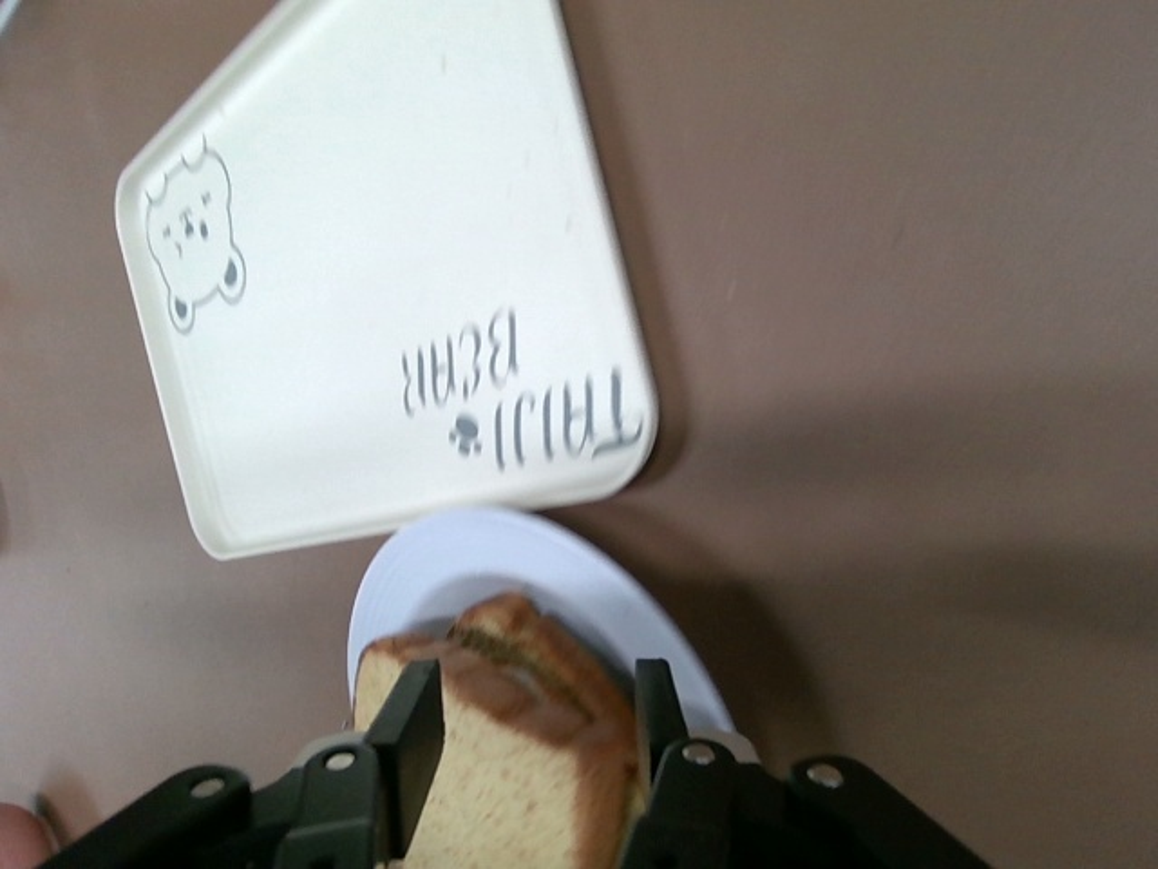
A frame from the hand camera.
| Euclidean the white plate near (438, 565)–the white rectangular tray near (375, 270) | 15.1 cm |
